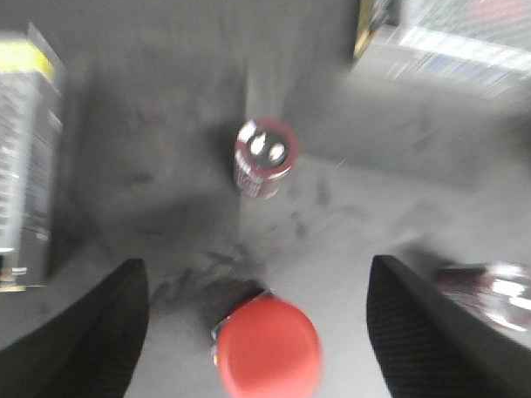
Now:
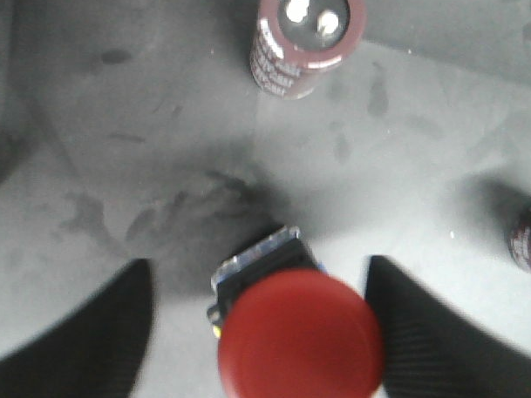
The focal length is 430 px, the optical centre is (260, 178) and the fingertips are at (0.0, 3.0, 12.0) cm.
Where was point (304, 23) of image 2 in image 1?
[261, 153]
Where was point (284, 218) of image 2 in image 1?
[264, 283]
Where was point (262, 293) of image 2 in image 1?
[242, 317]
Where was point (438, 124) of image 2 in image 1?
[366, 210]
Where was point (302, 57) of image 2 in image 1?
[262, 172]
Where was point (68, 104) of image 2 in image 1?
[108, 210]
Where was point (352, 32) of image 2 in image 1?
[291, 156]
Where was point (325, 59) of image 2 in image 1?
[276, 173]
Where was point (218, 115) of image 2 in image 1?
[213, 212]
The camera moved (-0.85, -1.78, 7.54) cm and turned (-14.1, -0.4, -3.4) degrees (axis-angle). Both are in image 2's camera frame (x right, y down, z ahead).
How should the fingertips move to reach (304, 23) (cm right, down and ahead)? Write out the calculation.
Same point in image 1: (261, 153)
Lens distortion: small
With the camera's turn undone = (261, 153) rotated by (14.1, 0.4, 3.4) degrees = (269, 43)
Shift in x = 269 − 304 = -35 px
Pixels from centre = 269 − 260 = 9 px
Depth = (focal length × move right − pixels from centre × move ahead) ÷ shift = (430 × (-0.85) − 9 × 7.54) ÷ (-35) = (-365.5 − 67.86) ÷ (-35) = -433.36 ÷ (-35) = 12.4 cm
Right of the camera = (x − centre x) × depth ÷ focal length = (304 − 260) × 12.4 ÷ 430 = 1.3 cm
Down from the camera = (y − centre y) × depth ÷ focal length = (23 − 178) × 12.4 ÷ 430 = -4.5 cm
From the fingertips = (right, down, depth) − fingertips = (1.3, -4.5, 12.4) − (0.0, 3.0, 12.0) = (1.3, -7.5, 0.4) cm
Is that point where the fingertips would close? no
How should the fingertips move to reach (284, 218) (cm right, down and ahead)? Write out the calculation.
Same point in image 1: (264, 283)
Lens distortion: small
With the camera's turn undone = (264, 283) rotated by (14.1, 0.4, 3.4) degrees = (264, 175)
Shift in y = 175 − 218 = -43 px
Pixels from centre = 175 − 178 = -3 px
Depth = (focal length × move down − pixels from centre × move ahead) ÷ shift = (430 × (-1.78) − (-3) × 7.54) ÷ (-43) = (-765.4 − (-22.62)) ÷ (-43) = -742.78 ÷ (-43) = 17.3 cm
Right of the camera = (x − centre x) × depth ÷ focal length = (284 − 260) × 17.3 ÷ 430 = 1.0 cm
Down from the camera = (y − centre y) × depth ÷ focal length = (218 − 178) × 17.3 ÷ 430 = 1.6 cm
From the fingertips = (right, down, depth) − fingertips = (1.0, 1.6, 17.3) − (0.0, 3.0, 12.0) = (1.0, -1.4, 5.3) cm
Is that point where the fingertips would close? no
